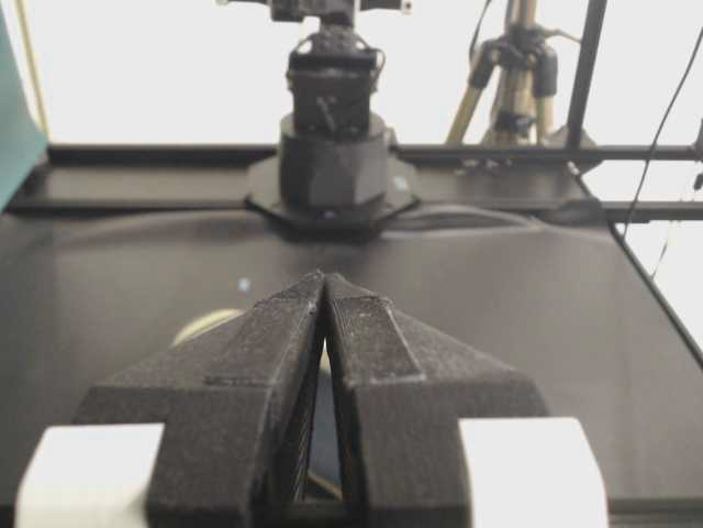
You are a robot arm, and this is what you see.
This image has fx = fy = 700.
Measured in 3D, the distance from the spot at (594,202) to the spot at (588,265) is 153 mm.
A straight line from the spot at (589,261) to the spot at (283,281) would be 324 mm long.
As far as I can tell, the spot at (283,281) is 703 mm from the camera.
Along the camera's viewing axis, the spot at (589,261) is 742 mm out.
Depth-wise, of the spot at (594,202) and the spot at (598,281), the nearer is the spot at (598,281).
The camera is separated from the spot at (112,263) by 733 mm.
The 3D distance between the spot at (112,263) and the spot at (98,310) comes to 89 mm.
Seen from the camera, the spot at (98,310) lies at a depth of 656 mm.
